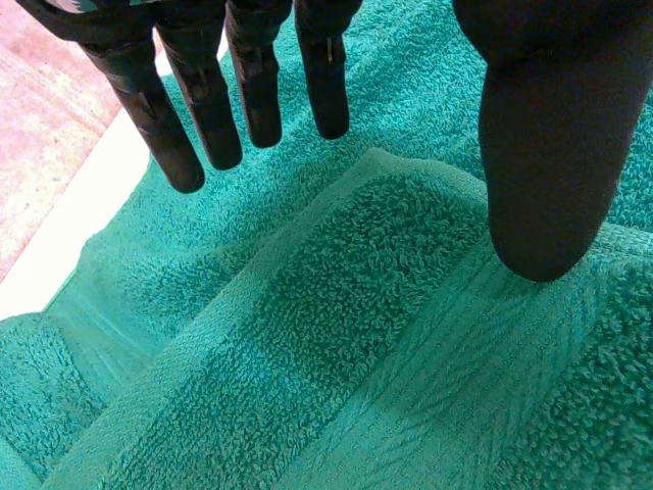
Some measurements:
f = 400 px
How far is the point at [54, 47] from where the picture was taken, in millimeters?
473
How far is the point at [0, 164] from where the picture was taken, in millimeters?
445
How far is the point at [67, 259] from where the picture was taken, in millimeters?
350
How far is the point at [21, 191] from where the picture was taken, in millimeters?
461
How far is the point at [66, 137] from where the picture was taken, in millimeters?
490
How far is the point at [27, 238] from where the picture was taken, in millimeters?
468
